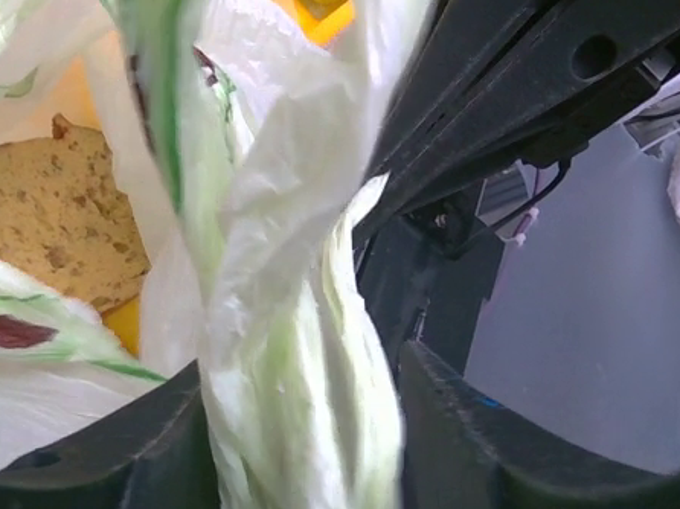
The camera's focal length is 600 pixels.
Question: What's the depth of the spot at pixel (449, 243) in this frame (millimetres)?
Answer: The distance between the lens and the spot at pixel (449, 243) is 496 millimetres.

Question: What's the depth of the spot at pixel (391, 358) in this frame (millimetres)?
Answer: The distance between the lens and the spot at pixel (391, 358) is 438 millimetres.

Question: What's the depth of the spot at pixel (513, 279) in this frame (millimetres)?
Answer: The distance between the lens and the spot at pixel (513, 279) is 547 millimetres.

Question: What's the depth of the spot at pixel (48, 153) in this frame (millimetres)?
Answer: The distance between the lens and the spot at pixel (48, 153) is 239 millimetres.

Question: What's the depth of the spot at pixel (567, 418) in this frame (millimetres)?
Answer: The distance between the lens and the spot at pixel (567, 418) is 546 millimetres.

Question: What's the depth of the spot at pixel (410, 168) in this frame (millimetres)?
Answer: The distance between the lens and the spot at pixel (410, 168) is 146 millimetres.

